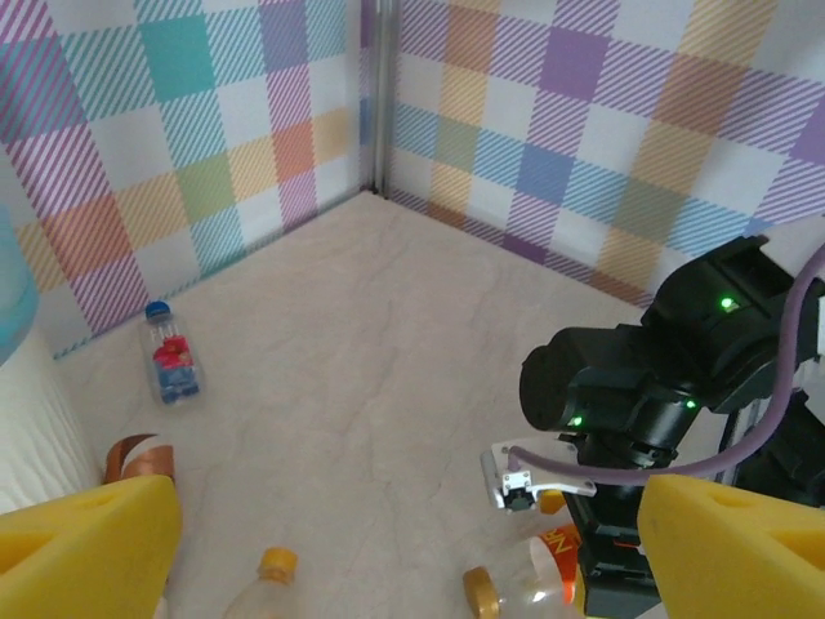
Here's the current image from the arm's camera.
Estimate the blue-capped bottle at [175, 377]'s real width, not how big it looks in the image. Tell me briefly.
The blue-capped bottle at [175, 377]: about 0.052 m.
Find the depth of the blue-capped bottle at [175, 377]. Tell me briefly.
Roughly 0.563 m from the viewpoint.
